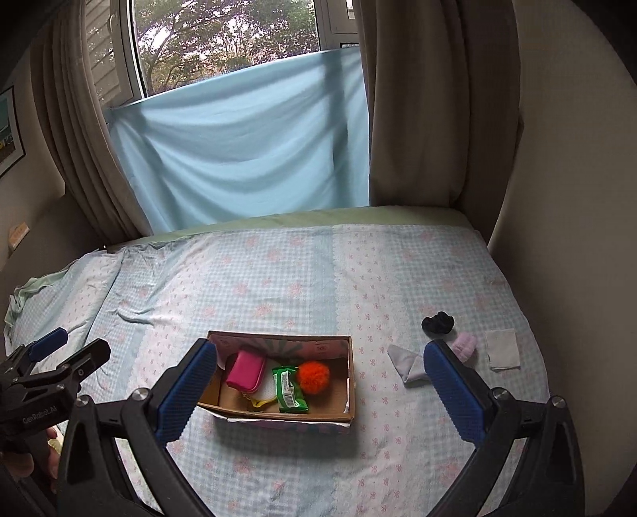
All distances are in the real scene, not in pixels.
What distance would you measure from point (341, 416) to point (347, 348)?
0.15 metres

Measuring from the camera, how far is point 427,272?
2.169ft

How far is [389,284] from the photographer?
65.0 centimetres

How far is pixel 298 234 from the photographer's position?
83.0 cm

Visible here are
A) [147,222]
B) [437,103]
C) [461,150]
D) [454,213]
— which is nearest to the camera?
[437,103]

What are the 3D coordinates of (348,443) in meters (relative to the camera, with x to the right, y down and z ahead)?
(0.059, 0.339, 0.397)

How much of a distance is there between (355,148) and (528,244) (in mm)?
800

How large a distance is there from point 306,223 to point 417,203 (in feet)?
1.47

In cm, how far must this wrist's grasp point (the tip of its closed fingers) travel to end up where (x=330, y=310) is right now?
49.8

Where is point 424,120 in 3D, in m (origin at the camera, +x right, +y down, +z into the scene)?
(0.343, -0.493, 0.623)

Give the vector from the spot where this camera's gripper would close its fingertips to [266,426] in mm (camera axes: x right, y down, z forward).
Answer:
(-105, 273, 285)

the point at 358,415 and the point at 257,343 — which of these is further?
the point at 257,343

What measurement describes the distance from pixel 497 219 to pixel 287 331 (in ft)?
3.04

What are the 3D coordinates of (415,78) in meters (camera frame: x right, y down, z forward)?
(0.298, -0.597, 0.529)

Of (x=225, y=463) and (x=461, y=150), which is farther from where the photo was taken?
(x=461, y=150)

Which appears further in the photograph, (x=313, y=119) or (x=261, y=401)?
(x=313, y=119)

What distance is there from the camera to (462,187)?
0.79 metres

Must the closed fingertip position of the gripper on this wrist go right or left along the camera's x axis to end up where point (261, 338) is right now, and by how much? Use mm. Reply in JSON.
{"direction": "left", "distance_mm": 121}

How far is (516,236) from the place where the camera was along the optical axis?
697 mm

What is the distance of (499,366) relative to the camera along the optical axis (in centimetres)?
43.1

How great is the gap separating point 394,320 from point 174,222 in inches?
50.64

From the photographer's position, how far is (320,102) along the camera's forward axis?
801 millimetres

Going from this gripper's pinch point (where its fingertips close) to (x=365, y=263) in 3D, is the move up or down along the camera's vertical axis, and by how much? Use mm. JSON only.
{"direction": "up", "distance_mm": 64}

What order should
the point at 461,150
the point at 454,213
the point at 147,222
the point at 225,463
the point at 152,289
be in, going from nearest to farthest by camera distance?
the point at 225,463
the point at 461,150
the point at 152,289
the point at 454,213
the point at 147,222

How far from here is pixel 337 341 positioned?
474 mm

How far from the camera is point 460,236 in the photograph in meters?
0.73

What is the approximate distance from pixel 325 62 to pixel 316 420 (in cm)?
109.8
